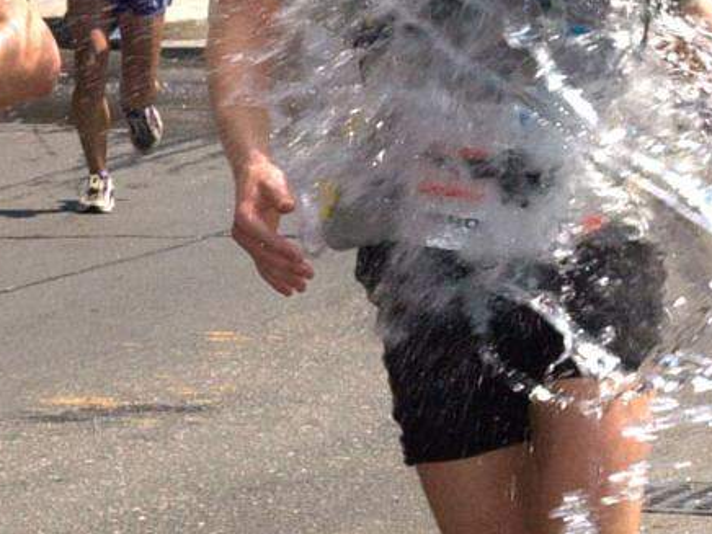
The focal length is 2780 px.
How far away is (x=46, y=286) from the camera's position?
9176 mm

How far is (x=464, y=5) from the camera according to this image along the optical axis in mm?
3754

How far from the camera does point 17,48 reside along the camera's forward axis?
3.74 meters

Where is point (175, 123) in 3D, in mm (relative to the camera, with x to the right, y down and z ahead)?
(-831, -664, 12889)

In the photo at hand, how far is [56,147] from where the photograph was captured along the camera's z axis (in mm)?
12222

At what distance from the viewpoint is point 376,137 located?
12.8 feet

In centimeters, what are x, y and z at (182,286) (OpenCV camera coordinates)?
(-57, 6, 919)

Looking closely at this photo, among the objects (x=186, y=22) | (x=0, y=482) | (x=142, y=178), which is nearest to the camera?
(x=0, y=482)

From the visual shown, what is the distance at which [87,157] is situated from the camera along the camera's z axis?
10518mm

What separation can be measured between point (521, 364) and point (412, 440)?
0.21 metres

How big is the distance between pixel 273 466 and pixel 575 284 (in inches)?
128

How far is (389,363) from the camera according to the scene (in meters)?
3.82

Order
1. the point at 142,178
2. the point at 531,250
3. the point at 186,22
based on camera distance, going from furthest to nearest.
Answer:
the point at 186,22
the point at 142,178
the point at 531,250

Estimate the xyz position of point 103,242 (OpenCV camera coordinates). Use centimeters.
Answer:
(-90, -9, 999)

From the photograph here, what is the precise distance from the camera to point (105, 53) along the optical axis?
10.4 meters

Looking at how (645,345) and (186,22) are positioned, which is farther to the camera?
(186,22)

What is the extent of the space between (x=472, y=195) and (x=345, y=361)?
4.35m

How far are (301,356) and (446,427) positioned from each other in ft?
14.4

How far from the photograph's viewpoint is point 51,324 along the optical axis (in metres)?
8.60

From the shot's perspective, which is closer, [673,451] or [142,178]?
[673,451]

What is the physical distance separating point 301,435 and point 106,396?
68 cm

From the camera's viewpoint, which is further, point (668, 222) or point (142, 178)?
point (142, 178)

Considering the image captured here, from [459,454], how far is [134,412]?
3.74 meters
